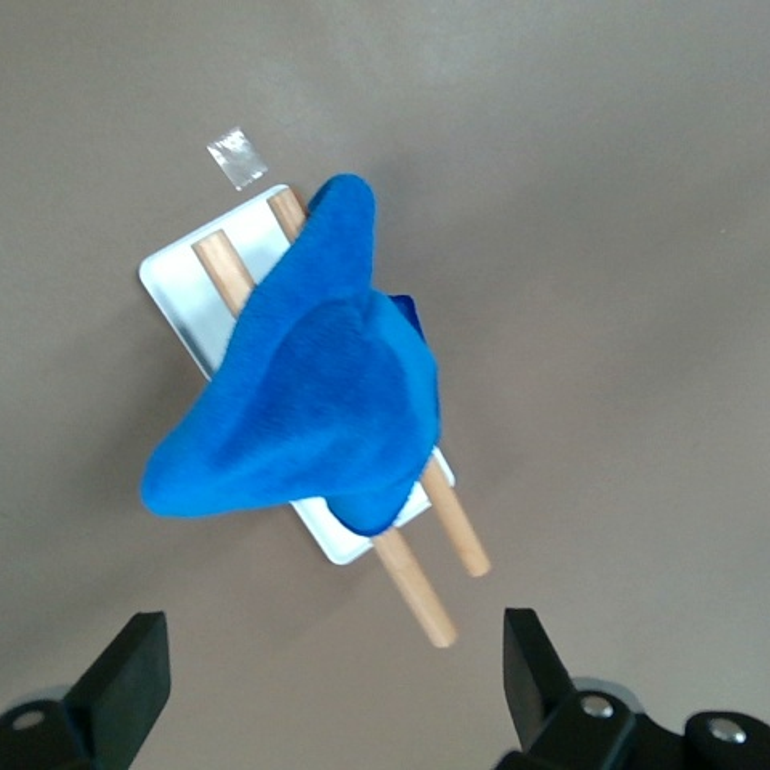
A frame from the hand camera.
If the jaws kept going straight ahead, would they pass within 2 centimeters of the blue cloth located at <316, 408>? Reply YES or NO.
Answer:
NO
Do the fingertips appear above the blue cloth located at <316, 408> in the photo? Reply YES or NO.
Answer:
NO.
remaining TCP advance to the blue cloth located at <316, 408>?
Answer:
Looking down the gripper's axis, the fingertips are behind the blue cloth located at <316, 408> by 8 centimeters.
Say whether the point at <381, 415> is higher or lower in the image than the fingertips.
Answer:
The point at <381, 415> is higher in the image.
